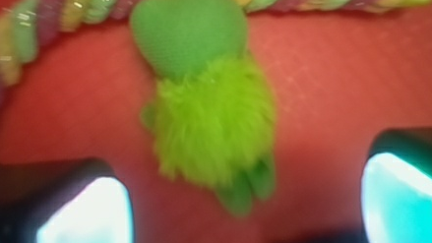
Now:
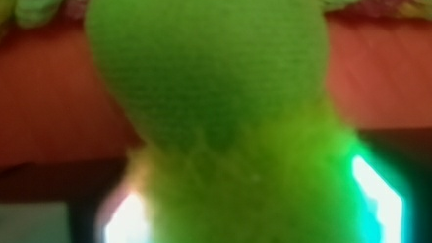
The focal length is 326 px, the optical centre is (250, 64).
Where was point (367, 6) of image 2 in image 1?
[279, 6]
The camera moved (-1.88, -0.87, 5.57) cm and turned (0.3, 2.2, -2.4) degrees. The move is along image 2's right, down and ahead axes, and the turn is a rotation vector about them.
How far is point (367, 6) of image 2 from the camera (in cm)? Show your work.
In image 1: (279, 6)
Lens distortion: small
Without the rotation = (279, 6) rotated by (-0.3, -2.2, 2.4) degrees = (269, 9)
Parallax in x = 269 - 367 = -98 px
Pixels from centre = 269 - 250 = 19 px
Depth = (focal length * move right - pixels from centre * move ahead) / parallax = (326 * (-1.88) - 19 * 5.57) / (-98) = (-612.88 - 105.83) / (-98) = -718.71 / (-98) = 7.3 cm
